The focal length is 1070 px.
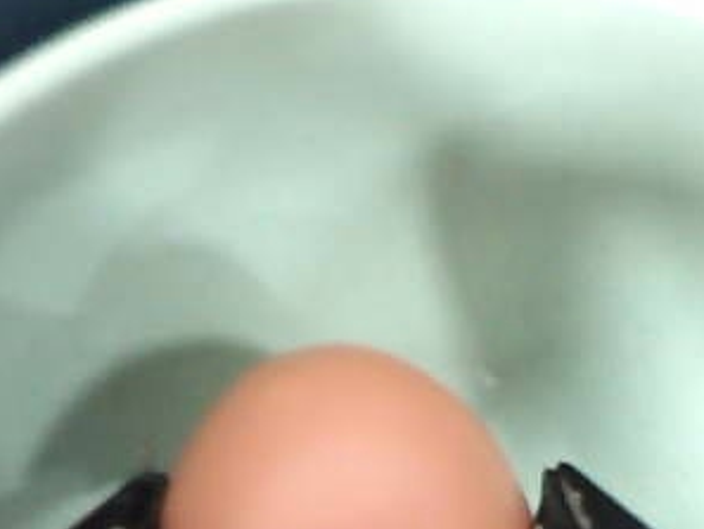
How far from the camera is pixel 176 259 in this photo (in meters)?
0.128

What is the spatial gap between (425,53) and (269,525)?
0.047m

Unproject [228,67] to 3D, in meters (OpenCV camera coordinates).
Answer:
(-0.011, -0.018, 0.097)

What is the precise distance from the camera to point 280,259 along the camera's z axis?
13.3 cm

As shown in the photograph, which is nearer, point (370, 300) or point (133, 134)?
point (133, 134)

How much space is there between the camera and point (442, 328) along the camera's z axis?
5.48 inches

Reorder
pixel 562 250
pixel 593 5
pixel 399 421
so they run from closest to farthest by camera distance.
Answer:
pixel 593 5 < pixel 399 421 < pixel 562 250

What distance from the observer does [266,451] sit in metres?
0.107

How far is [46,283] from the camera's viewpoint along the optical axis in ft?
0.384

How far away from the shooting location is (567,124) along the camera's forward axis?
10.9cm

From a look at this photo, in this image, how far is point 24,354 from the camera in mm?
121

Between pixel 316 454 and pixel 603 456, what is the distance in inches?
1.98

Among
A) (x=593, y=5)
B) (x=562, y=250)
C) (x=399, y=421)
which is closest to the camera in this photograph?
(x=593, y=5)

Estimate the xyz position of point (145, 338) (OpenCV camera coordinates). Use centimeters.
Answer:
(-2.5, 0.9, 13.3)

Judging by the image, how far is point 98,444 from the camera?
135 millimetres

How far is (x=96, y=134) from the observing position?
0.100m

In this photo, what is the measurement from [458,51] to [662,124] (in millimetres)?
21

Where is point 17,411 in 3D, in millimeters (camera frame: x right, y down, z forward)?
(-38, 17, 124)

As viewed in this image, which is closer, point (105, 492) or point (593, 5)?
point (593, 5)

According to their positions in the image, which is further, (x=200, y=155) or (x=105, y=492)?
(x=105, y=492)

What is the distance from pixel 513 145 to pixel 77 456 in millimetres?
65
